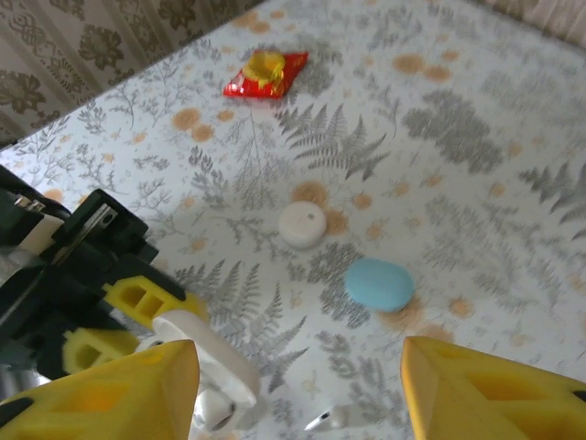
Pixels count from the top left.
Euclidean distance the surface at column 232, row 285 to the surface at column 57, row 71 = 0.47 meters
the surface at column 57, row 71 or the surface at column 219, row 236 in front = The surface at column 219, row 236
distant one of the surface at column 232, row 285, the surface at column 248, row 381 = The surface at column 232, row 285
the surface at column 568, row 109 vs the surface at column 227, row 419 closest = The surface at column 227, row 419
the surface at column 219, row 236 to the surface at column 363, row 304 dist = 0.17 meters
